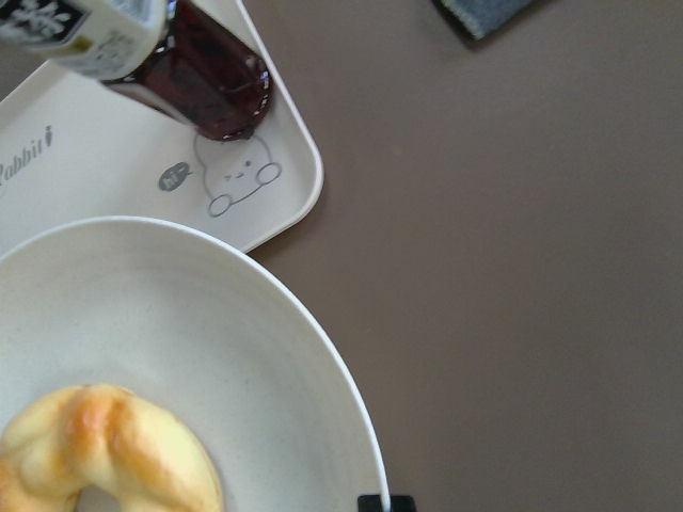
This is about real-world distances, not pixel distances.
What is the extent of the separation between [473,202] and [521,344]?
7.9 centimetres

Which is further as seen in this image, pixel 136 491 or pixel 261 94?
pixel 261 94

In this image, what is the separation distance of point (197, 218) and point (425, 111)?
164 millimetres

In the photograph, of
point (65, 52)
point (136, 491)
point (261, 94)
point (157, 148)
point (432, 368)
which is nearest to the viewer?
point (136, 491)

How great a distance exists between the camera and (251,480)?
18.6 cm

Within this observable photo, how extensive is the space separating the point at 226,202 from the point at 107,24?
14.4cm

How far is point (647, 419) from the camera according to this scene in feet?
0.755

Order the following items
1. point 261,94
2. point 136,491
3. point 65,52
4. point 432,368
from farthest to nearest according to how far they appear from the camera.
point 261,94, point 432,368, point 65,52, point 136,491

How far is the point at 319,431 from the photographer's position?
0.575ft

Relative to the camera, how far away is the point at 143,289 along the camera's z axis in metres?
0.192

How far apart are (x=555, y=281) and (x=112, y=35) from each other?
23.1cm

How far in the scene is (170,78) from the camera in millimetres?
242

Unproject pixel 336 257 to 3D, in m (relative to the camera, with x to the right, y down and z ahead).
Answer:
(-0.004, 0.002, 0.294)

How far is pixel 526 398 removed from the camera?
9.85 inches

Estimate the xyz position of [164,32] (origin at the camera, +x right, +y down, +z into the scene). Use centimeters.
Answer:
(-8.0, -10.0, 22.3)

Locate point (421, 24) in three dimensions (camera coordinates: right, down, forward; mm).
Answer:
(46, -135, 289)

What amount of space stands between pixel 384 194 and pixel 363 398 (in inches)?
4.62

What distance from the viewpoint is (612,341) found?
0.238 meters

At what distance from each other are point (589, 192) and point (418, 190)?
0.286 ft

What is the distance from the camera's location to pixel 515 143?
10.35 inches

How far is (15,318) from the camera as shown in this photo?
0.642 feet

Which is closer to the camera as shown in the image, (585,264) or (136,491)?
(136,491)

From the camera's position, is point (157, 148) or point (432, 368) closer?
point (432, 368)
